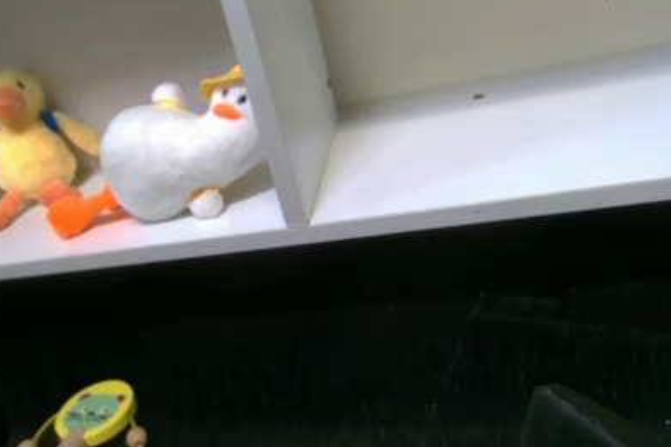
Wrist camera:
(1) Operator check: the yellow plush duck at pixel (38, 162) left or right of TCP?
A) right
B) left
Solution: B) left
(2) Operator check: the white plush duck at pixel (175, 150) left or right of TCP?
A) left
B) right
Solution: A) left
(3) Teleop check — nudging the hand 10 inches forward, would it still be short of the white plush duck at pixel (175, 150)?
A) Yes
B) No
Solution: B) No
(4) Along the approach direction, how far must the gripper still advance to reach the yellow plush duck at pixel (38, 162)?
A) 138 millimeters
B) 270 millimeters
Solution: B) 270 millimeters
